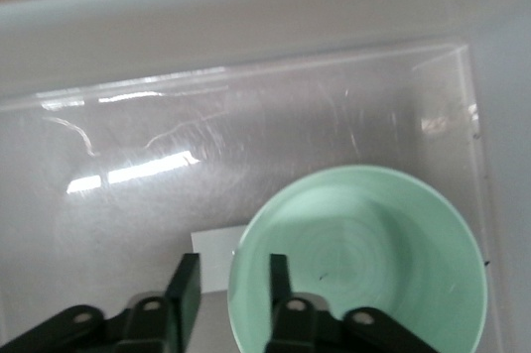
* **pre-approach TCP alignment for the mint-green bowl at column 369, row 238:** Right 76 millimeters; up 3 millimeters
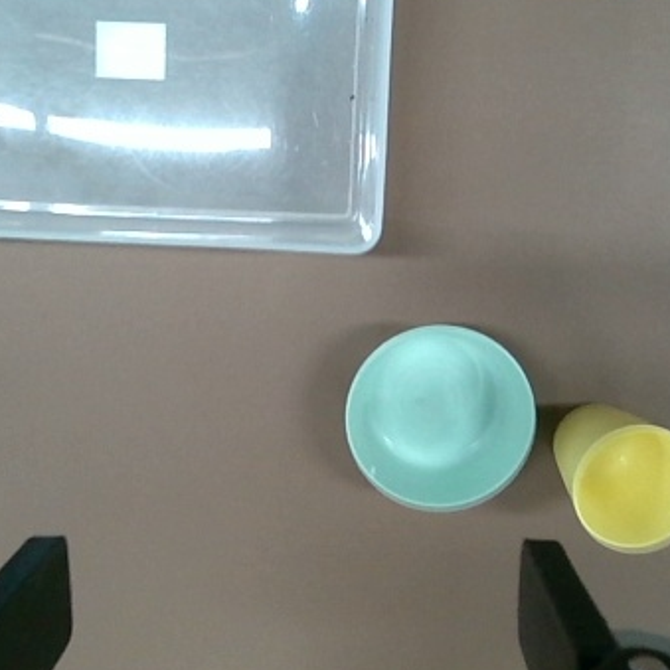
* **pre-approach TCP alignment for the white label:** Left 131 millimeters; up 194 millimeters
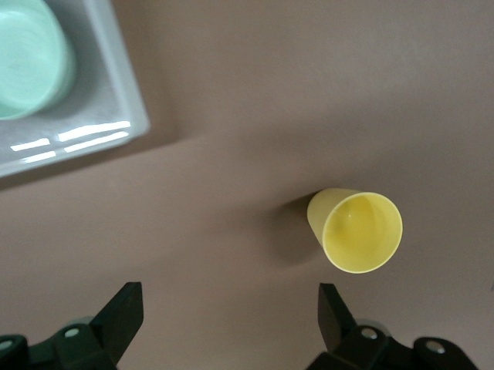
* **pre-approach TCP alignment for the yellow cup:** Right 127 millimeters; up 6 millimeters
